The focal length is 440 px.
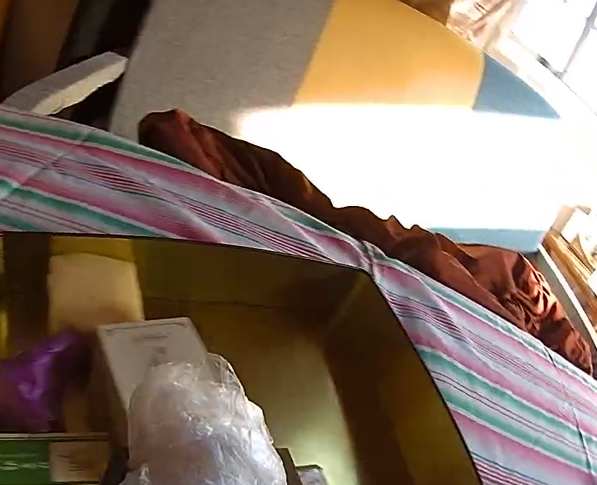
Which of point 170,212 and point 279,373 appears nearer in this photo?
point 279,373

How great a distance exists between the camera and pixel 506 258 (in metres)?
0.738

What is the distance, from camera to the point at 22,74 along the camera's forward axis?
3.577ft

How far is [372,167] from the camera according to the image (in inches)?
39.84

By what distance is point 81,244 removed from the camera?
24.9 centimetres

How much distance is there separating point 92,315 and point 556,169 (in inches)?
47.85

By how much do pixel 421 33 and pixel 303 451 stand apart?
0.969m

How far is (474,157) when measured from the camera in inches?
39.87

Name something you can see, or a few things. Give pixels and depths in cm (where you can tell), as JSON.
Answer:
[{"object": "white box", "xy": [152, 358]}, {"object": "open gold-lined box", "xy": [410, 415], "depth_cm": 28.2}, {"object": "green-and-white carton", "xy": [23, 476], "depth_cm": 13.3}]

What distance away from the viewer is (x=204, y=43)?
893 millimetres

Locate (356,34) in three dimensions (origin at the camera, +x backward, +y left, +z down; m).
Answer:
(-0.913, -0.150, -0.471)

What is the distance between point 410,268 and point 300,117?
542mm

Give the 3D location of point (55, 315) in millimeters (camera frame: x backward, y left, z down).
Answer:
(-208, 129, 36)

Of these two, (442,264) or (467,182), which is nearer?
(442,264)

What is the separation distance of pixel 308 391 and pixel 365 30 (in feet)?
2.856

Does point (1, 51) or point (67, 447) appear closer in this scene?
point (67, 447)

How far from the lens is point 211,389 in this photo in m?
0.105

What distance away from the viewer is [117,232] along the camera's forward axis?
0.345m
